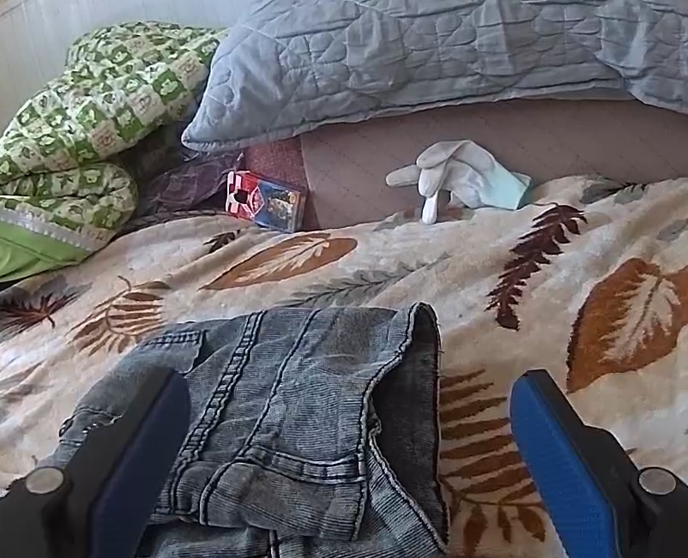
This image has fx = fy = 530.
How far into the scene is the spot at 207,115, counting from the camera? Answer in millimetres. Reply in plain English.
Answer:
Somewhere near 567 mm.
How much deeper does the spot at 372,214 sit in the image than the spot at 294,384? Answer in millimetres. Reply in plain English.
Answer:
369 mm.
What depth would a depth sensor at the camera report for the spot at 165,167? Answer in millimetres. Reply in plain English.
Answer:
Approximately 736 mm.
